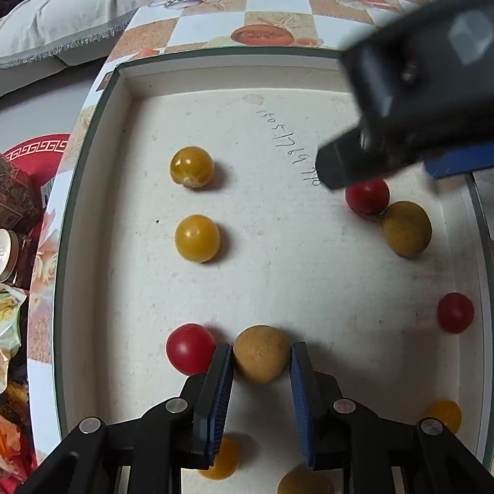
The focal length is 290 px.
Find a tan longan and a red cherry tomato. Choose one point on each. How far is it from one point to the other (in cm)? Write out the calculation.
Tan longan: at (262, 353), depth: about 11.1 cm
Red cherry tomato: at (189, 348), depth: about 11.3 cm
Gap in the image plane: about 3.0 cm
Depth gap = 11.3 - 11.1 = 0.2 cm
Distance = sqrt(gap in the image plane^2 + depth gap^2) = sqrt(3.0^2 + 0.2^2) = 3.0 cm
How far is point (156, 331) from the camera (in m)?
0.134
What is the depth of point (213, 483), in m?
0.119
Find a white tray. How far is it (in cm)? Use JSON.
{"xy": [128, 112], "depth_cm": 16.1}
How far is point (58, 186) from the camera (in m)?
0.155
